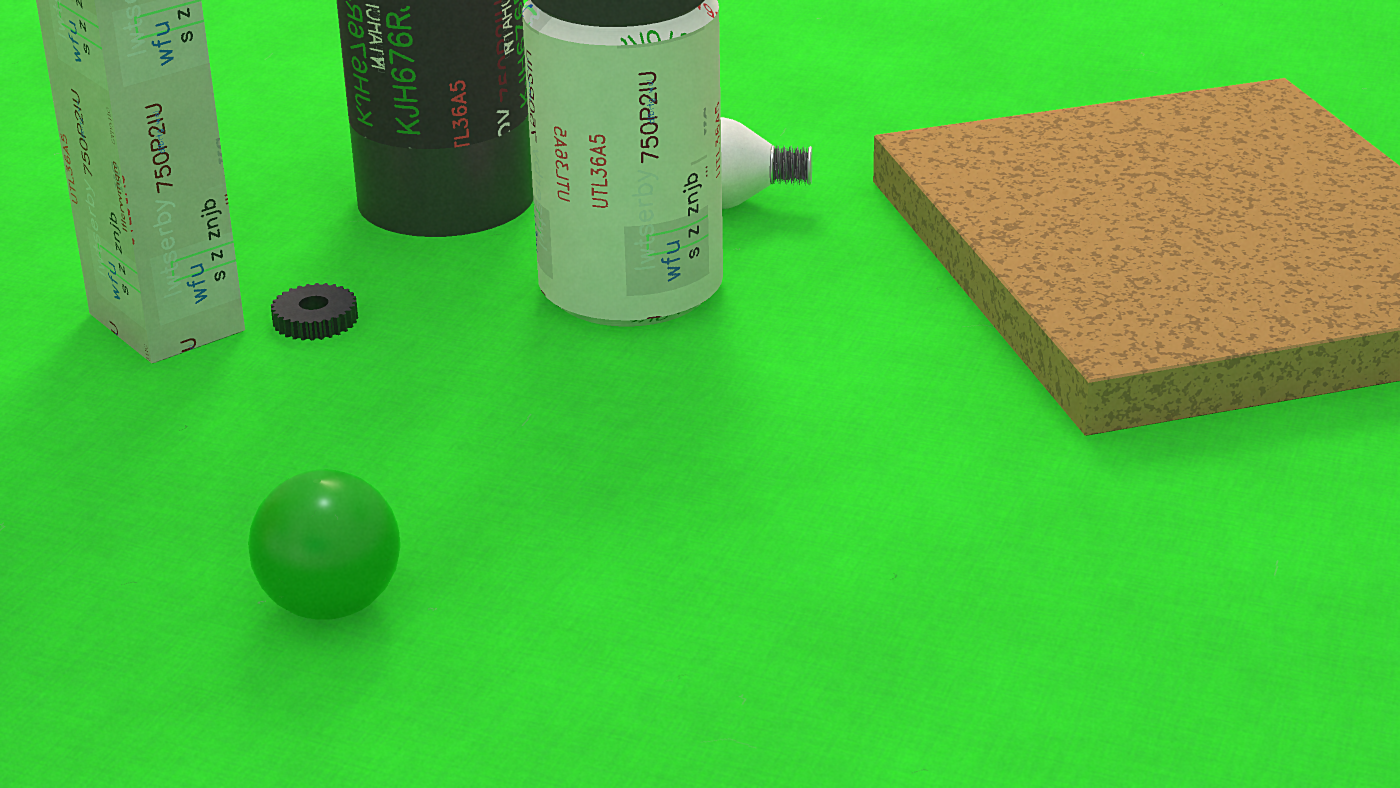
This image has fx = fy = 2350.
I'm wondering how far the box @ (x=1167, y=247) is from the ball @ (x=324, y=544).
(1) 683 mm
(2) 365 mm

(2)

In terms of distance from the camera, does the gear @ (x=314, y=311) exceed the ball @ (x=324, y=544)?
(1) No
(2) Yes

(2)

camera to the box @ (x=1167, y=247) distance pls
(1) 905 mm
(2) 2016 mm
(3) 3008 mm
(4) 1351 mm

(1)

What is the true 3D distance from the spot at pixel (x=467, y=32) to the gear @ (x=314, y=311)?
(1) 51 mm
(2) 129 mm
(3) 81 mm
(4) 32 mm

(2)

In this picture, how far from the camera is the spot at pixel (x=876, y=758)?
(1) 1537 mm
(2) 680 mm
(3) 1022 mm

(2)

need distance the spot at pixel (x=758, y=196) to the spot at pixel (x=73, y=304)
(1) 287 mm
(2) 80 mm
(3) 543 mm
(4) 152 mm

(1)

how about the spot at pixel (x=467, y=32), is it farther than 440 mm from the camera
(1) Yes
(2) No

(1)

